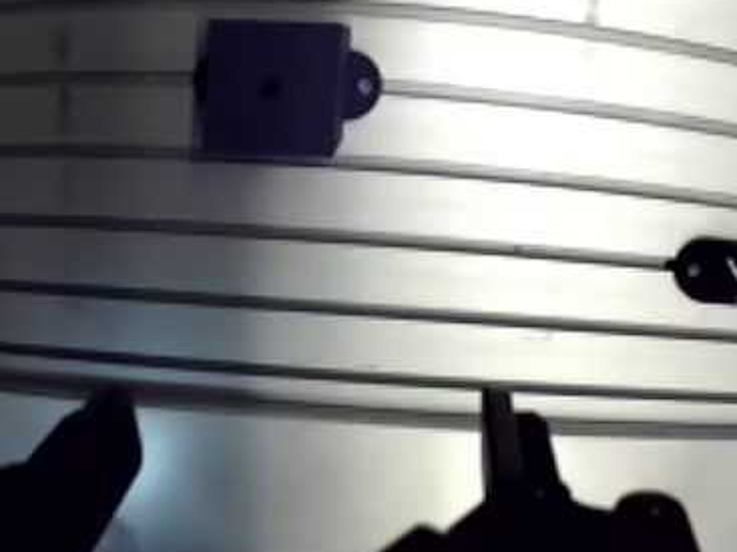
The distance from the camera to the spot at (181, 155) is 0.50 m.
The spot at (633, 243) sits 0.50 m from the camera.
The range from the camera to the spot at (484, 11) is 0.46 m.
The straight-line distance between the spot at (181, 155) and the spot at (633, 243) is 0.31 m.
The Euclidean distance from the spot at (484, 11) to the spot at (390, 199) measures 0.14 m.
